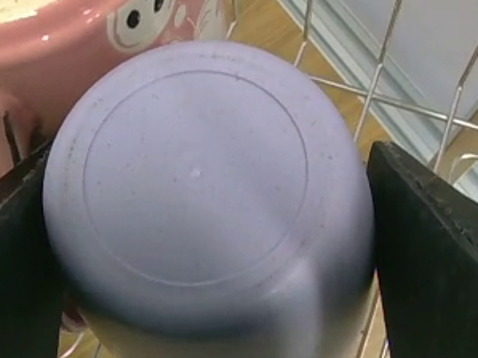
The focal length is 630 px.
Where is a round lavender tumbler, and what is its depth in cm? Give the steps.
Location: (207, 198)
Edge pixels: (72, 292), (363, 168)
Size in the image = sqrt((363 - 72)^2 + (292 - 168)^2) = 316 px
Real size: about 5.8 cm
Distance from the camera = focal length * real size / size in the image = 630 * 5.8 / 316 = 11.6 cm
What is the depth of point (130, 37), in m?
0.12
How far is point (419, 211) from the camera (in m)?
0.10
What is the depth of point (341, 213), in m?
0.11
